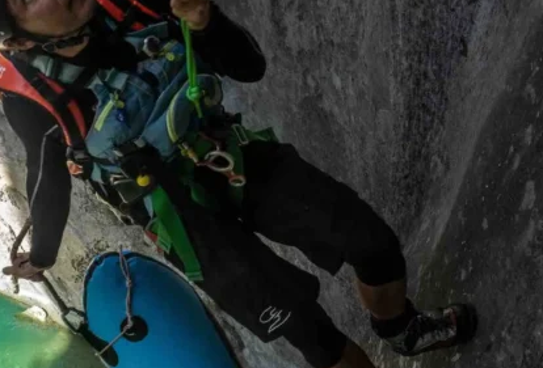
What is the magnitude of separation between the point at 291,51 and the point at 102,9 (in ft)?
5.88

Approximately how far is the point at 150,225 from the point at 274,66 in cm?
202

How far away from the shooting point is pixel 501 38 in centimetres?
304

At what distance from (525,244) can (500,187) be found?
1.02 ft

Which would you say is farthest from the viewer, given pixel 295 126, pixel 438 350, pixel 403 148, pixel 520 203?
pixel 295 126

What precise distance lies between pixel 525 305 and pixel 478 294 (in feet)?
1.27

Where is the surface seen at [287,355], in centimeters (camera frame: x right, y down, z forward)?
(15, 167, 695)

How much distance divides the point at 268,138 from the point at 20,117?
1.08m

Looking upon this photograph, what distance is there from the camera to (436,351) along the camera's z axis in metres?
3.38

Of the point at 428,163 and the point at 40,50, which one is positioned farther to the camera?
the point at 428,163

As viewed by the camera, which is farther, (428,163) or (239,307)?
(428,163)

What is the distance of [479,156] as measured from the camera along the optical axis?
3135mm

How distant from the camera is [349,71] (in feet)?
13.6

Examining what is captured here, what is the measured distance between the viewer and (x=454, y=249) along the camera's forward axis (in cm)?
331

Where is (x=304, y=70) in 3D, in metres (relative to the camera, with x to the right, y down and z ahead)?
(0.21, -0.72, 4.53)

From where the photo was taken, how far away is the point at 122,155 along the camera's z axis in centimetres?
285

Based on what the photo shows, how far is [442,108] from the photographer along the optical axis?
12.0ft

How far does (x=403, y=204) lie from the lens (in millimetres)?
4235

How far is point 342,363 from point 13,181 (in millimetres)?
8208

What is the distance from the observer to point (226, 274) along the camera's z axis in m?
3.06

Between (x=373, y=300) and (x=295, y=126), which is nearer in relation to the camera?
(x=373, y=300)

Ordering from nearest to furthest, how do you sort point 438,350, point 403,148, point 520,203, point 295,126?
point 520,203, point 438,350, point 403,148, point 295,126

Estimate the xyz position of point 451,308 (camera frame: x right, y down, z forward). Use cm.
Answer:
(76, 53, 307)
